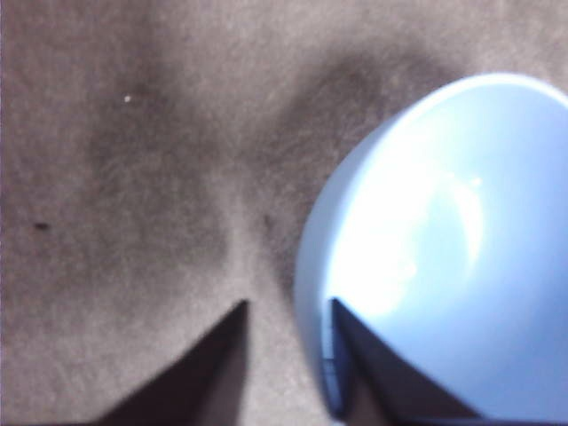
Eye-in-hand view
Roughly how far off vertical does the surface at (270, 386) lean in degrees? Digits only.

90

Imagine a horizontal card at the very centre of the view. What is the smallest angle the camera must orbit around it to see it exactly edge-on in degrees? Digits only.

67

